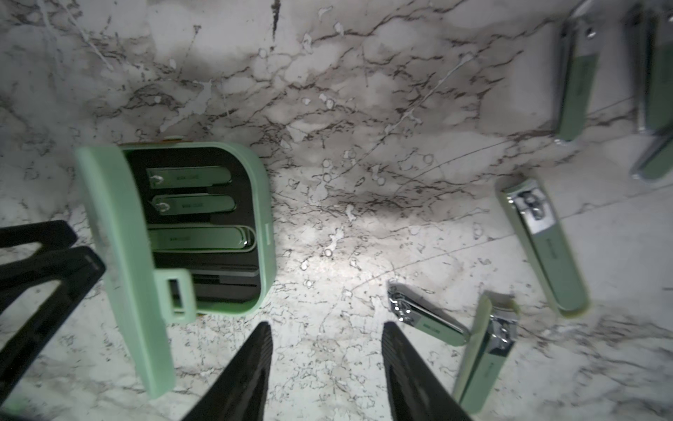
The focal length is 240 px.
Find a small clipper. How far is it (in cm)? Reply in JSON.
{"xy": [410, 312], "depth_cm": 14.9}
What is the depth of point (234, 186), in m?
0.139
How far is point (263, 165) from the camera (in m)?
0.150
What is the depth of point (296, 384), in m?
0.186
